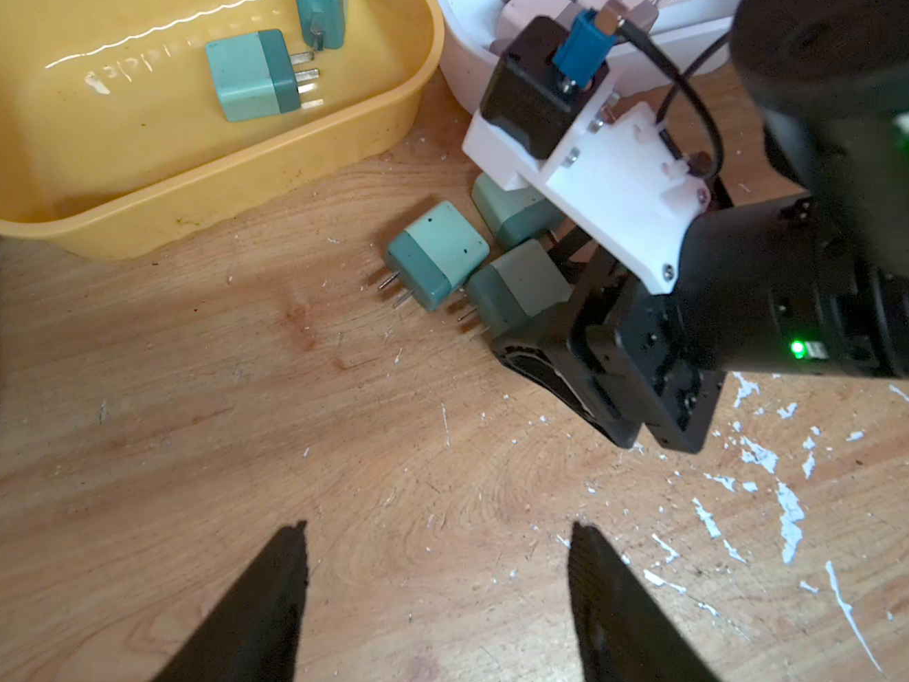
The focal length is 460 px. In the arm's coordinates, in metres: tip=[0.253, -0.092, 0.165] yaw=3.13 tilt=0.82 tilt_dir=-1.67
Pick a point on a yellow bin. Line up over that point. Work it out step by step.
Yellow bin: pixel (78, 139)
Where the gripper would land: (402, 498)
Error right in the picture ~ -0.197 m
Error up in the picture ~ 0.185 m
Picture right, in the arm's axes = (cos(yaw), sin(yaw)) = (cos(3.13), sin(3.13)) = (-1.000, 0.012)
Picture up, in the arm's axes = (-sin(yaw), cos(yaw)) = (-0.012, -1.000)
Move = error right * picture right + error up * picture up = -0.197 * (-1.000, 0.012) + 0.185 * (-0.012, -1.000) = (0.195, -0.187) m
Target = tip + move = (0.253, -0.092) + (0.195, -0.187) = (0.448, -0.279) m
Distance to move = sqrt(0.195**2 + (-0.187)**2) = 0.270 m
Lined up before moving (within 0.02 m)? 0.270 >= 0.02, so no
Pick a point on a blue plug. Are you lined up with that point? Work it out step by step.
Blue plug: pixel (582, 53)
Where the gripper would land: (402, 498)
Error right in the picture ~ 0.049 m
Error up in the picture ~ 0.129 m
Picture right, in the arm's axes = (cos(yaw), sin(yaw)) = (cos(3.13), sin(3.13)) = (-1.000, 0.012)
Picture up, in the arm's axes = (-sin(yaw), cos(yaw)) = (-0.012, -1.000)
Move = error right * picture right + error up * picture up = 0.049 * (-1.000, 0.012) + 0.129 * (-0.012, -1.000) = (-0.051, -0.128) m
Target = tip + move = (0.253, -0.092) + (-0.051, -0.128) = (0.202, -0.220) m
Distance to move = sqrt((-0.051)**2 + (-0.128)**2) = 0.138 m
Lined up (within 0.02 m)? 0.138 >= 0.02, so no
